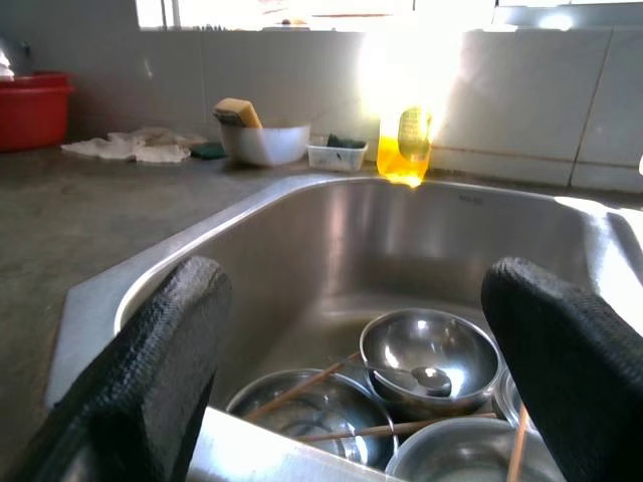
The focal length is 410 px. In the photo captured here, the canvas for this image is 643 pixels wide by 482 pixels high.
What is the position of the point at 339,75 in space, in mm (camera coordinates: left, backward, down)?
(-26, -608, -240)

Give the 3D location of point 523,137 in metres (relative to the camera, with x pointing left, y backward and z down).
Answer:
(-0.272, -0.545, -0.133)

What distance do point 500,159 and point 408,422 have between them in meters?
0.373

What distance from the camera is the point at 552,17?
536 mm

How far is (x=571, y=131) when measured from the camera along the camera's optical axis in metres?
0.524

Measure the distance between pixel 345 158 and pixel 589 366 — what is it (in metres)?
0.513

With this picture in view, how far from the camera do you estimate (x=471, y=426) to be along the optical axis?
0.360 meters

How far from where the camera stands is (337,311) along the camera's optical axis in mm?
545

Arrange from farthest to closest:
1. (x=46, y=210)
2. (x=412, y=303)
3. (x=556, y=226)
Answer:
(x=412, y=303)
(x=556, y=226)
(x=46, y=210)

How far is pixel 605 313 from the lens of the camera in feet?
0.226

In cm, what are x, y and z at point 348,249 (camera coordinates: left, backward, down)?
(-3.6, -55.6, 1.8)

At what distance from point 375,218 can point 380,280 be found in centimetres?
8.9

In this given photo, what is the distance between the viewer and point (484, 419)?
0.367 meters

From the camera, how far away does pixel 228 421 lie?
16.2cm

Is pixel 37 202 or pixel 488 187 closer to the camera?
pixel 37 202

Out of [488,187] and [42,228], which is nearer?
[42,228]

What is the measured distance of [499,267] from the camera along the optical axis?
0.308ft

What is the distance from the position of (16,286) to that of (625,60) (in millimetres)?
643

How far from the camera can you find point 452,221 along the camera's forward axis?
555 millimetres

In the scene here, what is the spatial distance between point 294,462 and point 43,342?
0.148 meters

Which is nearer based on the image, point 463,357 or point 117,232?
point 117,232

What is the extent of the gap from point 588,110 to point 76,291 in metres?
0.584

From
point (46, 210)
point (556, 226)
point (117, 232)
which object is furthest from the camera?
point (556, 226)
